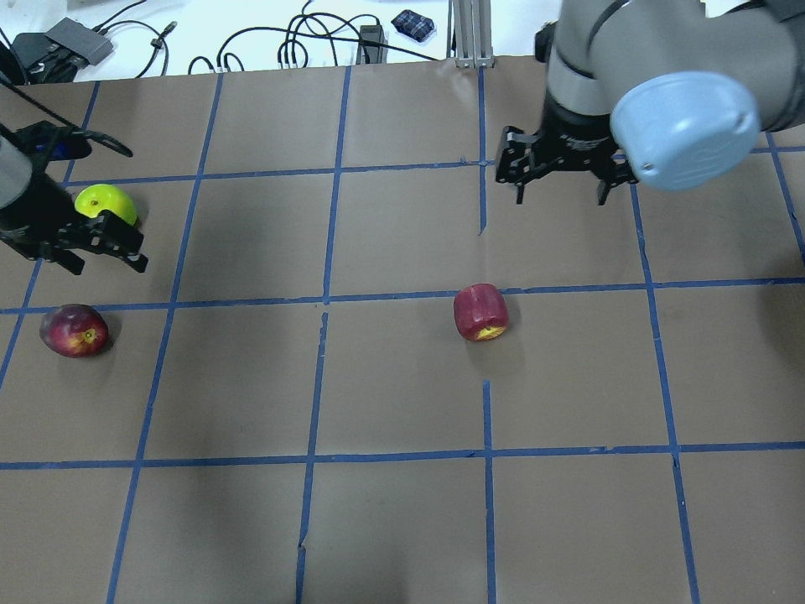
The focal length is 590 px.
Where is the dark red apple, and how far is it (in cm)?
(74, 330), 82.0 cm
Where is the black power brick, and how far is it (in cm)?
(373, 46), 117.7 cm
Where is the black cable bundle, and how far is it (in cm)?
(322, 30), 122.5 cm
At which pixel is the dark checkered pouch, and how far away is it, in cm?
(419, 28), 120.5 cm
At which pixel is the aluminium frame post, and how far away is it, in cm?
(469, 22), 98.0 cm
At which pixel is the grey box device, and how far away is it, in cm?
(59, 54), 122.8 cm
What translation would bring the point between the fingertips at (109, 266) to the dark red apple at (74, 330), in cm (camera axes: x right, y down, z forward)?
-8.5, 8.7, 5.8
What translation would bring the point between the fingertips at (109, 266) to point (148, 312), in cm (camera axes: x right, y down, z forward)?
-2.6, 6.3, 13.9
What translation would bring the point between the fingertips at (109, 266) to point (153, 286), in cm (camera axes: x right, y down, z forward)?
-2.6, 2.2, 15.5
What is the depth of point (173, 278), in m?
0.924
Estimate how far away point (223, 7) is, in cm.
129.5
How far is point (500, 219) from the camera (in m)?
0.938
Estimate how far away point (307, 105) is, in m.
1.053
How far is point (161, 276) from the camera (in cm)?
92.8
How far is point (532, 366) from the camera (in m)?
0.830
